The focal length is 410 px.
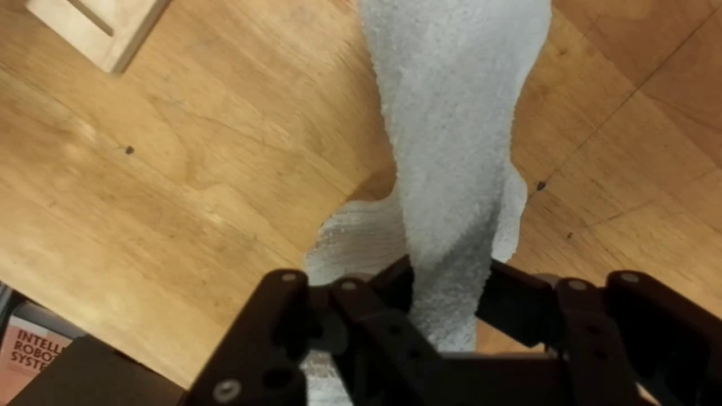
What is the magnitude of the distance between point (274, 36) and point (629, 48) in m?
0.208

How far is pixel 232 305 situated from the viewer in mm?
311

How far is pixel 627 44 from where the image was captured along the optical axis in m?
0.240

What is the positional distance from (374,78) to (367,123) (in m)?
0.028

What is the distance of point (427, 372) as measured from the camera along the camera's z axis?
8.0 cm

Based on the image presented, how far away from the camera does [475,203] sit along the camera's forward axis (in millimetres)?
127

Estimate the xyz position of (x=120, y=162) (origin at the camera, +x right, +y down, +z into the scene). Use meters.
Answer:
(-0.161, -0.028, 0.276)

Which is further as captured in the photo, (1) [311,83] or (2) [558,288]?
(1) [311,83]

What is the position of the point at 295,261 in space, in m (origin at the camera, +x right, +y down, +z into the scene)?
(-0.048, 0.041, 0.297)

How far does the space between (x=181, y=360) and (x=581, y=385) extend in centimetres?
32.9

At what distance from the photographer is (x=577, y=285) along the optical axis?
0.120m

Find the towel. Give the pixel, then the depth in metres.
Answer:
(450, 113), 0.123 metres

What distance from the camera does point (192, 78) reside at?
10.05 inches

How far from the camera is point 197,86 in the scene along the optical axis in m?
0.257

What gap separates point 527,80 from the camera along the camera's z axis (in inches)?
9.81

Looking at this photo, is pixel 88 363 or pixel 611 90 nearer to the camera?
pixel 611 90

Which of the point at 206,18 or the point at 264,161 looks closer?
the point at 206,18

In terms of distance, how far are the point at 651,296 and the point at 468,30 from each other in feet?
0.288
